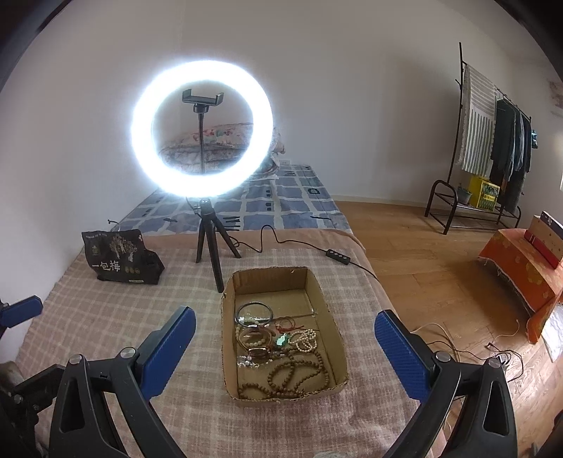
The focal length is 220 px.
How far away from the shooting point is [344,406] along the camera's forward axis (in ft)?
0.840

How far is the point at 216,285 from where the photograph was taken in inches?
18.93

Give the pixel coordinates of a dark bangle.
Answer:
(254, 312)

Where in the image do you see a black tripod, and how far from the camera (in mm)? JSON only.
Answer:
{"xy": [209, 243], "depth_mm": 453}

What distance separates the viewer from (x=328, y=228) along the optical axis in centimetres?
72.2

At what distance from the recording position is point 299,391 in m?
0.269

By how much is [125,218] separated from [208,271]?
65.9cm

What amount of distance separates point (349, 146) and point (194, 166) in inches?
46.59

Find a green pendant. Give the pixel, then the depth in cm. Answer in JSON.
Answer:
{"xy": [282, 340], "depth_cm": 35.6}

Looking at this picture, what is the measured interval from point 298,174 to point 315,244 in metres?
0.869

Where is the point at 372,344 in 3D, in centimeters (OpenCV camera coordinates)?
(16.6, 18.6, 35.0)

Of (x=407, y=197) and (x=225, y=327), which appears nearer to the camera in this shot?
(x=225, y=327)

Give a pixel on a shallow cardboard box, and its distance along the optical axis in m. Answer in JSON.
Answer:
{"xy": [320, 316], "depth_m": 0.382}

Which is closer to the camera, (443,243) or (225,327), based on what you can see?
(225,327)

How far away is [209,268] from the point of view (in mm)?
528

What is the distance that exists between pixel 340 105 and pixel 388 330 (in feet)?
5.698

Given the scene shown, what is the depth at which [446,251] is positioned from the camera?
119.7 centimetres

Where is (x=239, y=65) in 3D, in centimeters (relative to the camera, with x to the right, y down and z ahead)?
(-32.3, -131.0, 115.4)

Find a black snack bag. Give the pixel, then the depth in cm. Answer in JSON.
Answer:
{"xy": [120, 259], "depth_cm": 43.3}

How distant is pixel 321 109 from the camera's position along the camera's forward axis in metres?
1.390

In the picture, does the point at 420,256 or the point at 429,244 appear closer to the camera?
the point at 420,256

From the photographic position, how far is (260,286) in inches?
17.85
